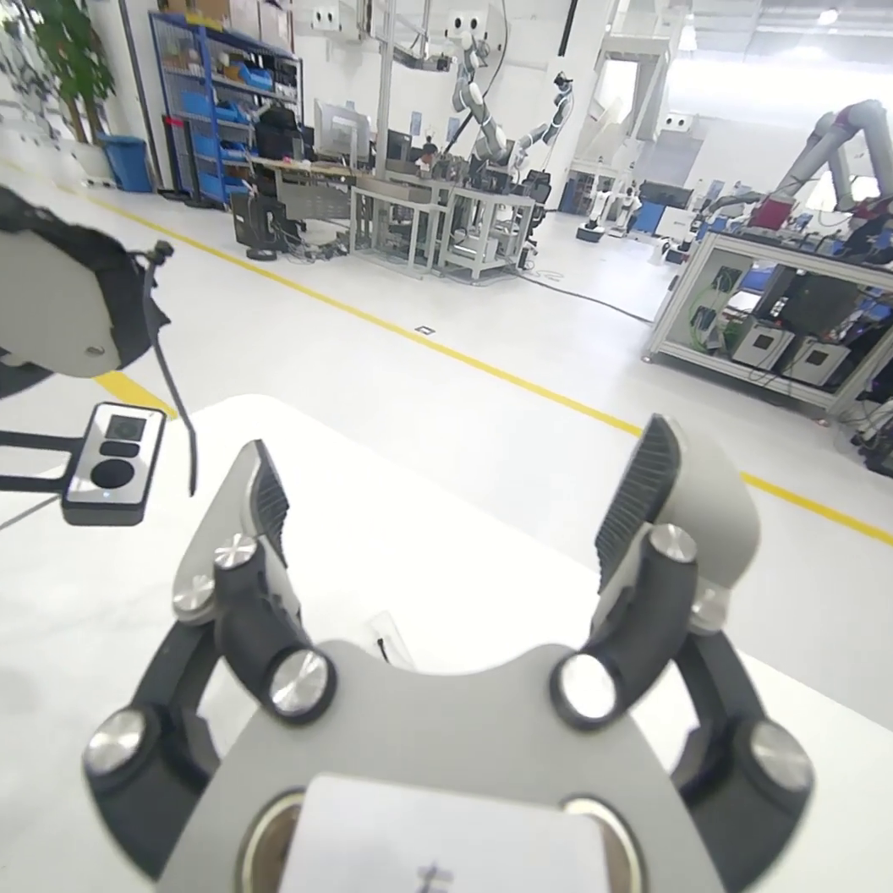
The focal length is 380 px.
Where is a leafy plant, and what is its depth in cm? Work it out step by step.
Position in the image: (66, 38)
Edge pixels: (51, 72), (103, 53)
Apparent size = sqrt((103 - 51)**2 + (72 - 53)**2) = 55 px
Physical size ~ 51.8 cm
Distance from the camera = focal length * physical size / apparent size = 380 * 51.8 / 55 = 357.9 cm
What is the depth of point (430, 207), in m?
3.549
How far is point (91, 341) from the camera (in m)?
0.145
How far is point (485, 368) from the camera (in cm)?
236.9
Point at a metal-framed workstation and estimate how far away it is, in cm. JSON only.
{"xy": [814, 342], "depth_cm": 238.4}
